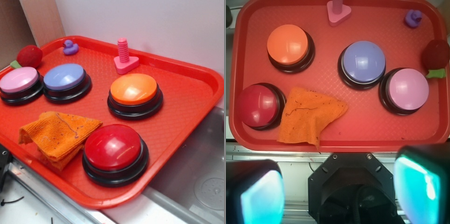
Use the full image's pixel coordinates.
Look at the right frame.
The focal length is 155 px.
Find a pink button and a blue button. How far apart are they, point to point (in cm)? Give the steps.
Pink button: pixel (406, 89), depth ≈ 26.0 cm
Blue button: pixel (362, 62), depth ≈ 25.9 cm
Offset in the image plane ≈ 8.8 cm
Depth offset = 26.0 − 25.9 = 0.1 cm
Straight-line distance = √(offset in the image plane² + depth offset²) = √(8.8² + 0.1²) = 8.8 cm
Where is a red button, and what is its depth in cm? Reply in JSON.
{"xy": [258, 105], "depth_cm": 24.6}
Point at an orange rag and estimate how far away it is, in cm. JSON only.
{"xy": [308, 115], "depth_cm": 26.1}
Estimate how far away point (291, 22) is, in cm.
29.6
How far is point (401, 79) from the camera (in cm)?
26.0
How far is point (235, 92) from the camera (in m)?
0.273
